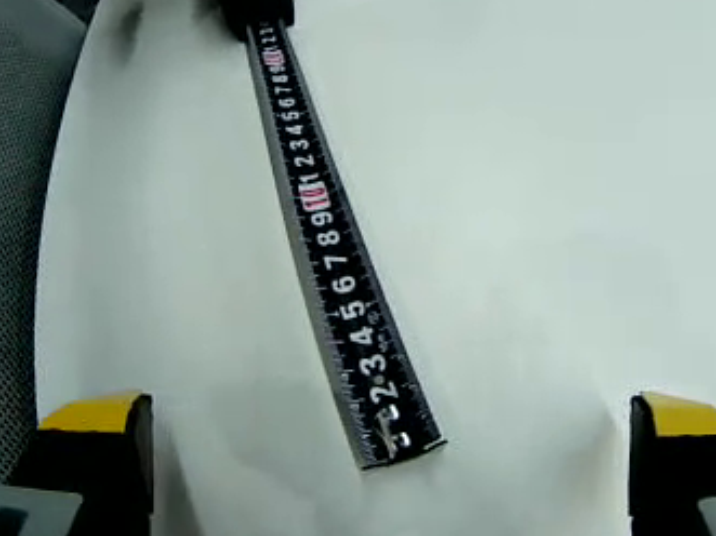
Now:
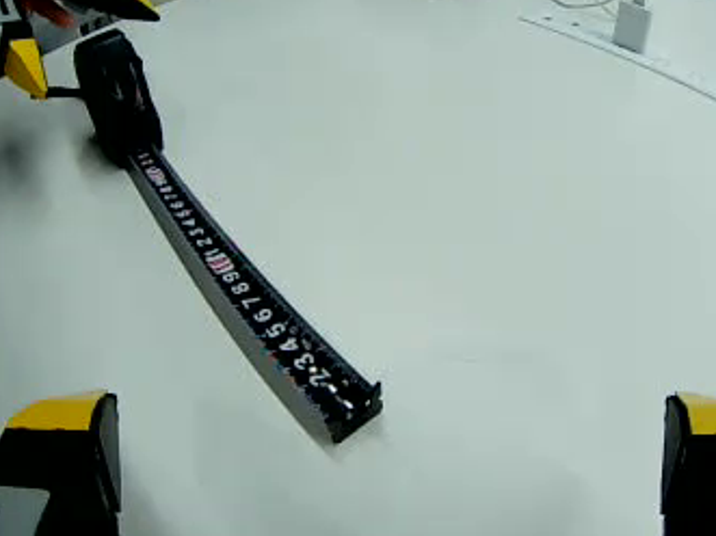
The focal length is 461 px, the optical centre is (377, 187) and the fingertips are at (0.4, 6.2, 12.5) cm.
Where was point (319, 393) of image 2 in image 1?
[374, 414]
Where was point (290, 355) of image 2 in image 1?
[360, 351]
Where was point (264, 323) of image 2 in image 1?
[342, 296]
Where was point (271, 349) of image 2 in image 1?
[338, 336]
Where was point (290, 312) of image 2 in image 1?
[377, 292]
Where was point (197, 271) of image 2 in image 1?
[286, 198]
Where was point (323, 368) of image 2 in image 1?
[392, 382]
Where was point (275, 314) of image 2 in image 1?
[359, 287]
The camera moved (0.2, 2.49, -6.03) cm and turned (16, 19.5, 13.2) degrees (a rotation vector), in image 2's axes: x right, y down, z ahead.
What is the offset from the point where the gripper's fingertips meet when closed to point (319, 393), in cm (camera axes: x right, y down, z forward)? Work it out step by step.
In image 1: (374, 414)
Lens distortion: large, but it has little effect on this depth
With the camera's turn undone = (374, 414) rotated by (-16, -19.5, -13.2) degrees = (278, 635)
Disparity in y = 635 - 393 = 242 px
Pixels from centre = 635 - 187 = 448 px
Depth = (focal length · move down - pixels from centre · move ahead) / disparity = (461 · 2.49 - 448 · (-6.03)) / 242 = (1147.89 - (-2701.44)) / 242 = 3849.33 / 242 = 15.9 cm
Right of the camera ≈ -2.2 cm
Down from the camera ≈ 7.7 cm
From the fingertips = (right, down, depth) - fingertips = (-2.2, 7.7, 15.9) - (0.4, 6.2, 12.5) = (-2.6, 1.5, 3.4) cm
Between the fingers? no
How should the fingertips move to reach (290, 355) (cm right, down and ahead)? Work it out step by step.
In image 1: (360, 351)
Lens distortion: small
With the camera's turn undone = (360, 351) rotated by (-16, -19.5, -13.2) degrees = (244, 554)
Disparity in y = 554 - 355 = 199 px
Pixels from centre = 554 - 187 = 367 px
Depth = (focal length · move down - pixels from centre · move ahead) / disparity = (461 · 2.49 - 367 · (-6.03)) / 199 = (1147.89 - (-2213.01)) / 199 = 3360.9 / 199 = 16.9 cm
Right of the camera ≈ -3.4 cm
Down from the camera ≈ 6.6 cm
From the fingertips = (right, down, depth) - fingertips = (-3.4, 6.6, 16.9) - (0.4, 6.2, 12.5) = (-3.8, 0.4, 4.4) cm
Between the fingers? no
